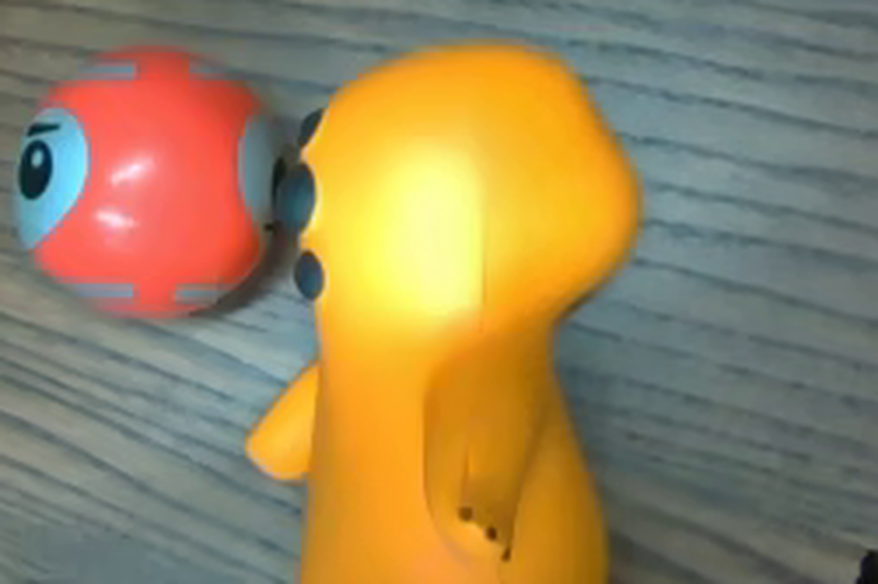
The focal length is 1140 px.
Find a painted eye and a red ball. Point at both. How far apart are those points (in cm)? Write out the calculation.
Painted eye: pixel (57, 152), depth ≈ 22.8 cm
Red ball: pixel (148, 148), depth ≈ 22.6 cm
Offset across the image ≈ 1.9 cm
Depth offset = 22.8 − 22.6 = 0.2 cm
Total distance = √(offset across the image² + depth offset²) = √(1.9² + 0.2²) = 1.9 cm
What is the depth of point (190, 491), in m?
0.27
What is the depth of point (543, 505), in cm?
20.1
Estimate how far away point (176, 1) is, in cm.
28.7
